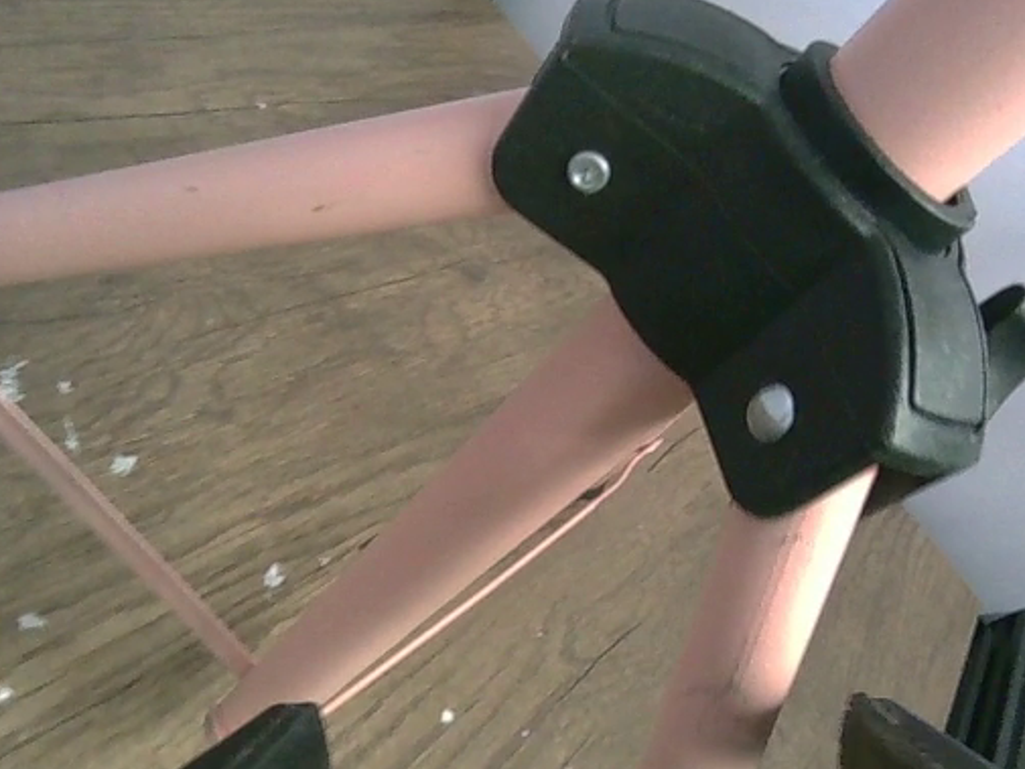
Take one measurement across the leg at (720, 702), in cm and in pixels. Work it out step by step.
True size ≈ 1.3 cm
Opposite edges: (671, 682), (774, 724)
Size in the image = √((774 - 671)² + (724 - 682)²) = 111 px
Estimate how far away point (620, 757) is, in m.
0.350
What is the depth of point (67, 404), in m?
0.284
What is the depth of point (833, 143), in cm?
7.7
